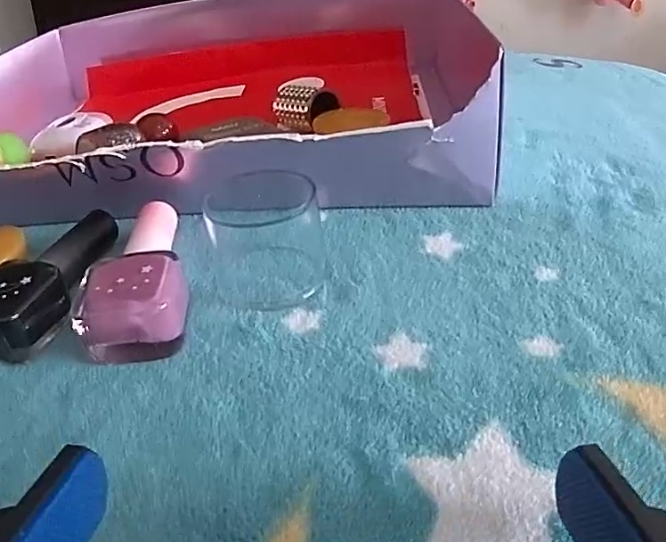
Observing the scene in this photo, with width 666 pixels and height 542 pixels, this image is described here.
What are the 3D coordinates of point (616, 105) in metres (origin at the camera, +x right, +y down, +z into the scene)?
(0.194, -0.115, 0.326)

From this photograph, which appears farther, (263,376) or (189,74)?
(189,74)

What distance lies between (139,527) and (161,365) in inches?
2.18

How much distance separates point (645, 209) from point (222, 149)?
180 millimetres

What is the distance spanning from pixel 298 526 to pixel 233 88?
329mm

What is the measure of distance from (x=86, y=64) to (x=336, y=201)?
303 millimetres

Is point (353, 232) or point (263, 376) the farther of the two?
point (353, 232)

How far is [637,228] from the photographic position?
20.0cm

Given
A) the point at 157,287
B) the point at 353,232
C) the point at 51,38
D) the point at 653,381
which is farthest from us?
the point at 51,38

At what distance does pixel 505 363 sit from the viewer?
0.149 m

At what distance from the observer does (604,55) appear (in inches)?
46.64

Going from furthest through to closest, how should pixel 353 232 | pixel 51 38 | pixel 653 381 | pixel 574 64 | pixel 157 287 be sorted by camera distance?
pixel 574 64 > pixel 51 38 > pixel 353 232 > pixel 157 287 > pixel 653 381

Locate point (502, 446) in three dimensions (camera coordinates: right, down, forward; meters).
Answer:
(0.042, 0.043, 0.126)

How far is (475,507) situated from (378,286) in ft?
0.283

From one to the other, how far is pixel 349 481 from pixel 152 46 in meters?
0.375

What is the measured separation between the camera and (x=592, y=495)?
0.282ft

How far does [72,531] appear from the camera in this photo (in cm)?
8.4

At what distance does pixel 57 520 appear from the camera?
0.080 meters

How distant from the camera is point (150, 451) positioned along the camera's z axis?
13.2cm

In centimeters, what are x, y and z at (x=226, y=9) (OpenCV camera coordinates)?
(-7.9, -19.5, 36.9)

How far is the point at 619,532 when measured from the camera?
0.074 metres

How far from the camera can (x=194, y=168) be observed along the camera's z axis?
0.678ft

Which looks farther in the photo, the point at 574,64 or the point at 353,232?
the point at 574,64
